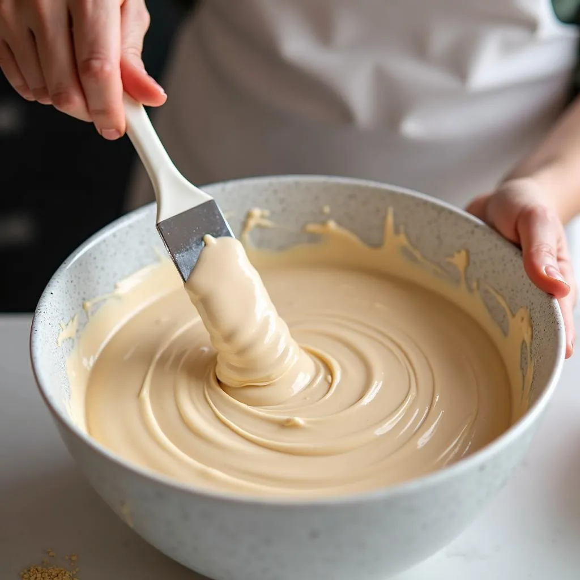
**Question:** What is the longest dimension of the bowl rim?
A) 24.6 cm
B) 37.4 cm
C) 57.1 cm
**Answer:** A

**Question:** Which object, the bowl rim or the spatula, has more distance to the camera?
A) the spatula
B) the bowl rim
**Answer:** A

